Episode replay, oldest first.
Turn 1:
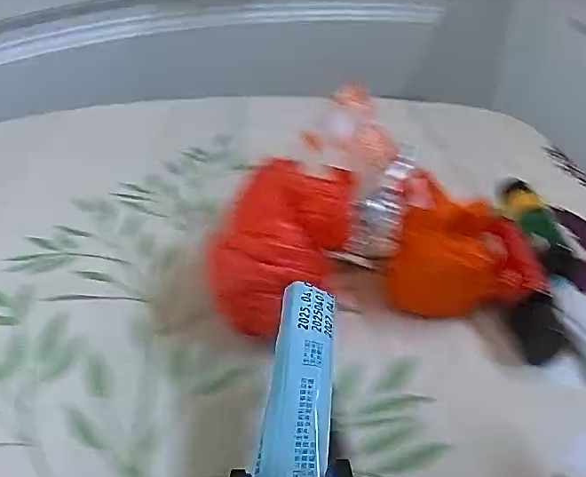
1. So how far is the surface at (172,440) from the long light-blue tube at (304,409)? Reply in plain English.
About 0.053 m, straight-line.
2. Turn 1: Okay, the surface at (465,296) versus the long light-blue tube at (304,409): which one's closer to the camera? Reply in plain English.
The long light-blue tube at (304,409) is nearer.
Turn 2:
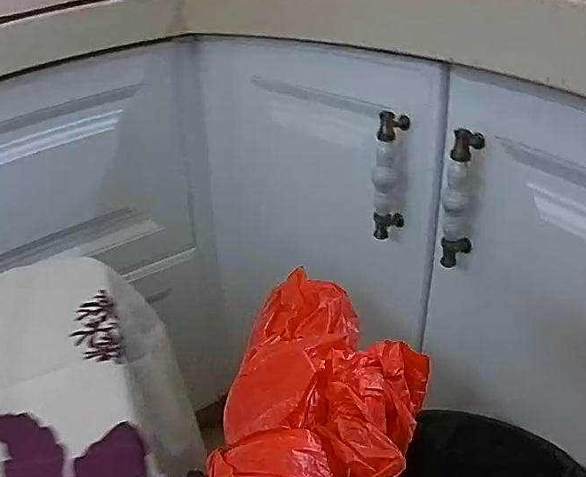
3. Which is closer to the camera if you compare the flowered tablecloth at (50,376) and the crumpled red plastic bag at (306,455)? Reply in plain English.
The crumpled red plastic bag is closer to the camera.
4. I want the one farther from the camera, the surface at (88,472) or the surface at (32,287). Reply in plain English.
The surface at (32,287) is deeper.
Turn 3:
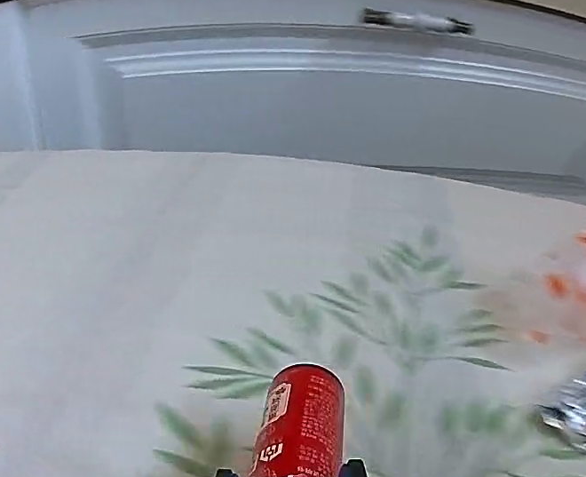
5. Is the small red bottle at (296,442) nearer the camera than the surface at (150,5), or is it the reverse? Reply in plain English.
The small red bottle at (296,442) is closer.
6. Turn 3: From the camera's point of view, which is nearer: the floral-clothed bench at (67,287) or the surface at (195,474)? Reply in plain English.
The surface at (195,474) is closer to the camera.
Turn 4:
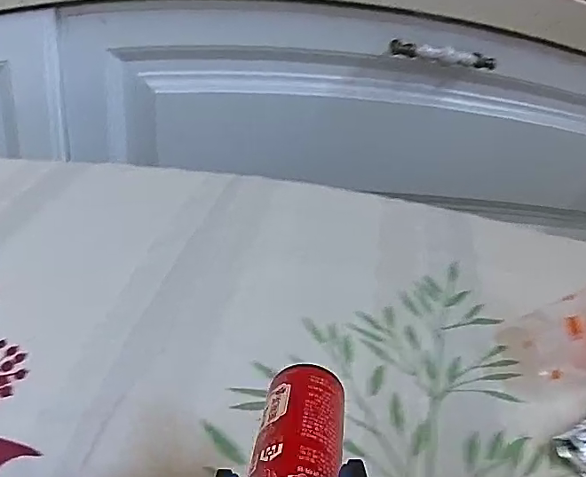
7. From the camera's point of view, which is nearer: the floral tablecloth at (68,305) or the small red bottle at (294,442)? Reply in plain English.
That would be the small red bottle.
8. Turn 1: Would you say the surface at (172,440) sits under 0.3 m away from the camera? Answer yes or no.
Yes
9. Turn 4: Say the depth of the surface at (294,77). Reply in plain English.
That's 0.557 m.
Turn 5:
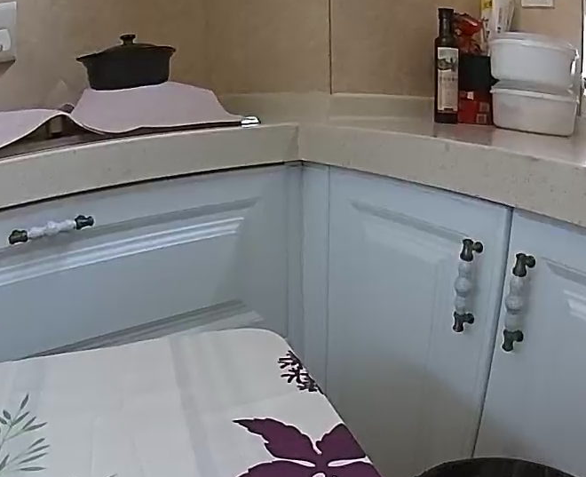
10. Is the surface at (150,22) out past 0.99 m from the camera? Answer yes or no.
Yes
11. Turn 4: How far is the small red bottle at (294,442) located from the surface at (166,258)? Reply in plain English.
~0.195 m
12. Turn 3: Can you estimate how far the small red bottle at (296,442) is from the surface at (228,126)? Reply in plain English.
Looks like 0.488 m.
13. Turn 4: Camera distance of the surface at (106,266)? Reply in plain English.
Estimated at 0.289 m.
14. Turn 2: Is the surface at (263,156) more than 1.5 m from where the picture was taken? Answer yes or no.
No
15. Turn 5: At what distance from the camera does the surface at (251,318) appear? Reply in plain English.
I'd estimate 0.927 m.
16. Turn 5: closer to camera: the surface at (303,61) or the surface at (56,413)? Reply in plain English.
The nearer one is the surface at (56,413).
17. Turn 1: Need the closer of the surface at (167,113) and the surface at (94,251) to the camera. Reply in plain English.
The surface at (94,251), I think.
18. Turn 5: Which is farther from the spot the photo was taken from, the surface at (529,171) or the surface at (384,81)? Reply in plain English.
The surface at (384,81), by depth.
